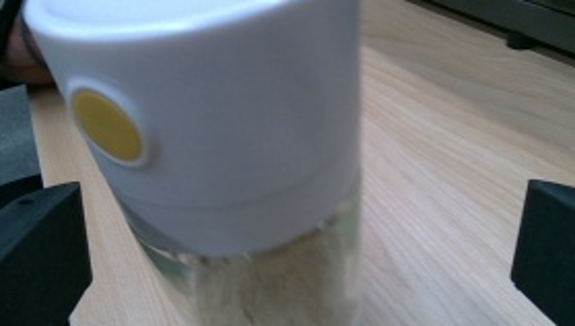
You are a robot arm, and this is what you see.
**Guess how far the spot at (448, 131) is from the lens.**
7.7 inches.

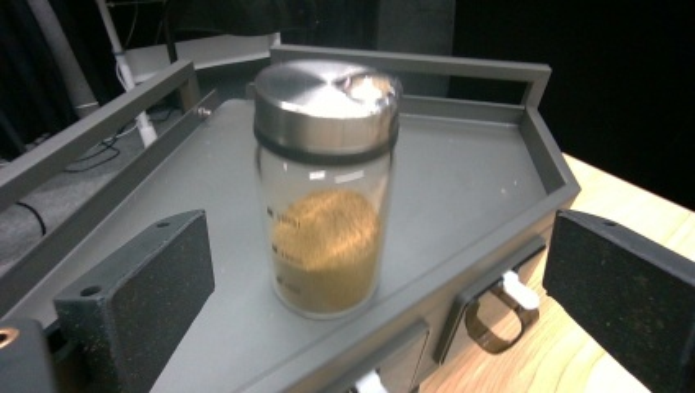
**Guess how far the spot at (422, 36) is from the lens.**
47.0 inches.

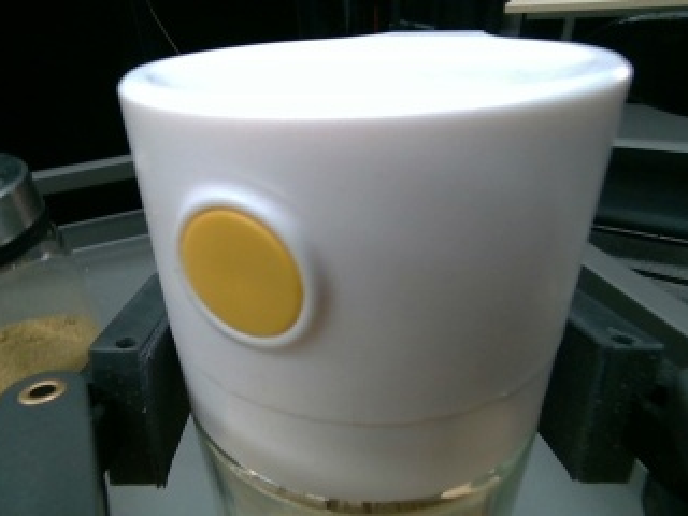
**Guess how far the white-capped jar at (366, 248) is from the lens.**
1.8 inches.

